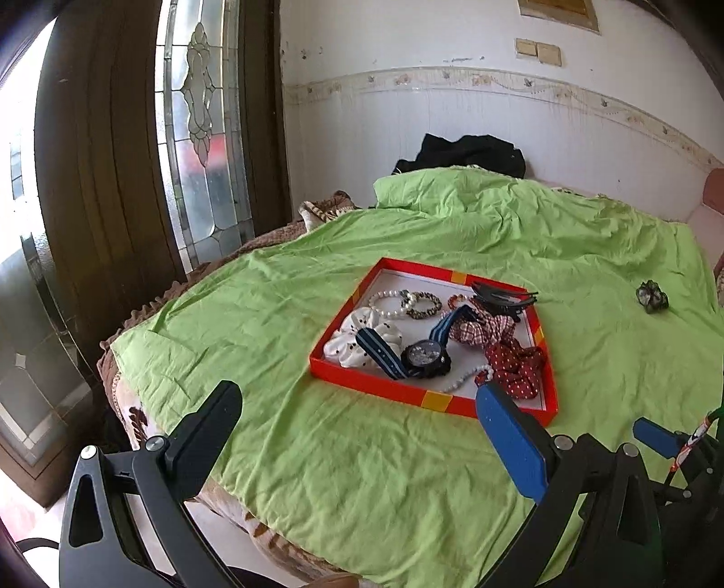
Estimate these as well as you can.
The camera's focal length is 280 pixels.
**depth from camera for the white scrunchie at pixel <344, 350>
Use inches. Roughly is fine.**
11 inches

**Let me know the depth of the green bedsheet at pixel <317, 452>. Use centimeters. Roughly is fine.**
21 centimeters

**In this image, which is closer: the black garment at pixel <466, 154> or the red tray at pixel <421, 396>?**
The red tray

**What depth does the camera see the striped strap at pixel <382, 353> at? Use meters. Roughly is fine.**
0.26 meters

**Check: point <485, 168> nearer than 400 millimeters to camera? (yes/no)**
No

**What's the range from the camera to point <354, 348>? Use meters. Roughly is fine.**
0.27 meters

